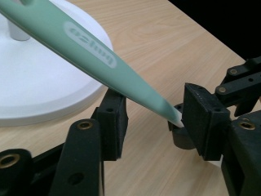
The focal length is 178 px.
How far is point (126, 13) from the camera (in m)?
0.33
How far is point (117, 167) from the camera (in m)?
0.16
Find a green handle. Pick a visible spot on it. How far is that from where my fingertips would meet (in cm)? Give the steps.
Where the fingertips would meet: pixel (159, 101), depth ≈ 11.2 cm
Green handle: pixel (89, 49), depth ≈ 6.8 cm
Forward = object depth - fingertip depth = 6.8 - 11.2 = -4.4 cm
Right of the fingertips ≈ -3.1 cm
Down from the fingertips ≈ -2.1 cm
Distance = sqrt(forward^2 + right^2 + down^2) = sqrt((-4.4)^2 + (-3.1)^2 + (-2.1)^2) = 5.8 cm
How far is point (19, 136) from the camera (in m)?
0.14
